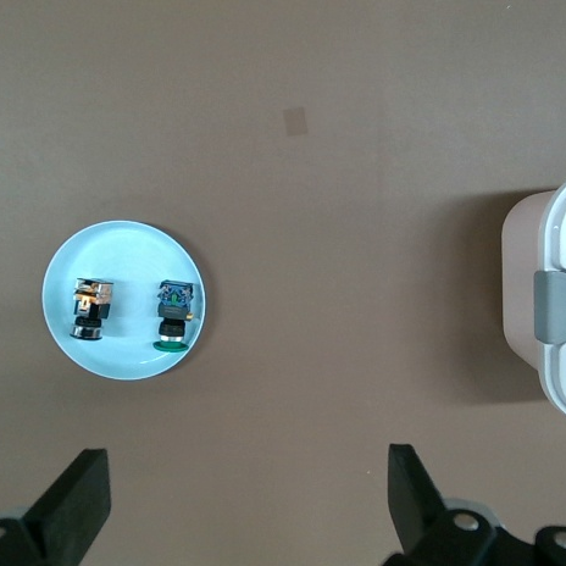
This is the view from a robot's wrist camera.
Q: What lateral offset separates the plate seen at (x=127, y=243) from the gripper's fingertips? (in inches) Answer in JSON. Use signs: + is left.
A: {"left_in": 6.5}
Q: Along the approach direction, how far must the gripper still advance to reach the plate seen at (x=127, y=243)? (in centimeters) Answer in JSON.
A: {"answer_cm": 38.0}
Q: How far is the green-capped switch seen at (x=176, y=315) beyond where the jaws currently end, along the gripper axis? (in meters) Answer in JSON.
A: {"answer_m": 0.361}
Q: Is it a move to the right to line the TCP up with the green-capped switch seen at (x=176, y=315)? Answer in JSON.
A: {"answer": false}
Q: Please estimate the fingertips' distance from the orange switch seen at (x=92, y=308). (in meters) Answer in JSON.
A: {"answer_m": 0.405}
